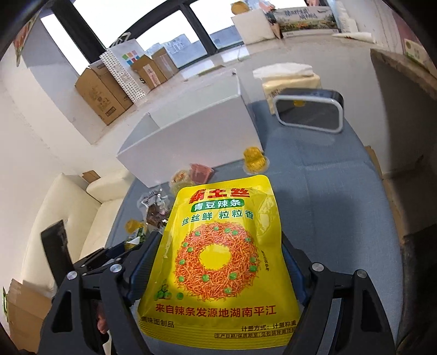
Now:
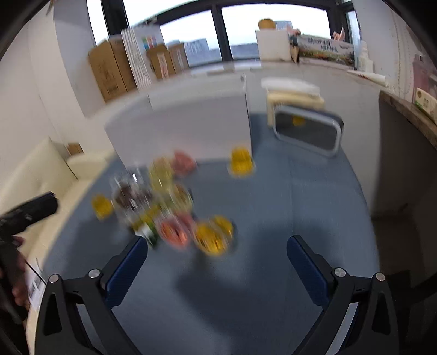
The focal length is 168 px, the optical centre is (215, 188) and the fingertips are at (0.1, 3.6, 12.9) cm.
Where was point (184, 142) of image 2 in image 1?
[197, 152]
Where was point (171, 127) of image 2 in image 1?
[180, 143]
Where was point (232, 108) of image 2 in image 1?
[233, 112]
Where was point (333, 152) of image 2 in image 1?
[339, 129]
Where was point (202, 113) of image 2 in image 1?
[205, 124]
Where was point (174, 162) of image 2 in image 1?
[193, 175]
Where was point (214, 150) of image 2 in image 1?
[227, 154]
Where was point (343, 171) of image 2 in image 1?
[352, 146]
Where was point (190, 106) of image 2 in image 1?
[192, 120]
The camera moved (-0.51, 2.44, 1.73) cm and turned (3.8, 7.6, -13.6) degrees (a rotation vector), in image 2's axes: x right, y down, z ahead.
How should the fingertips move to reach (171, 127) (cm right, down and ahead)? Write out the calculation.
In image 1: (180, 143)
Lens distortion: too large to triangulate
Depth ≈ 25.9 cm
Right of the camera ≈ -7.4 cm
Down from the camera ≈ -10.2 cm
From the fingertips = (right, down, depth) − fingertips = (-7.4, -10.2, 25.9) − (0.1, 3.6, 12.9) = (-7.5, -13.8, 13.0) cm
Would closing now pinch that exact spot? no
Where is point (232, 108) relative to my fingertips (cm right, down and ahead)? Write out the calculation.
In image 1: (233, 112)
Lens distortion: too large to triangulate
Depth ≈ 22.2 cm
Right of the camera ≈ 2.4 cm
Down from the camera ≈ -11.7 cm
From the fingertips = (right, down, depth) − fingertips = (2.4, -11.7, 22.2) − (0.1, 3.6, 12.9) = (2.3, -15.3, 9.3) cm
Would closing now pinch that exact spot? no
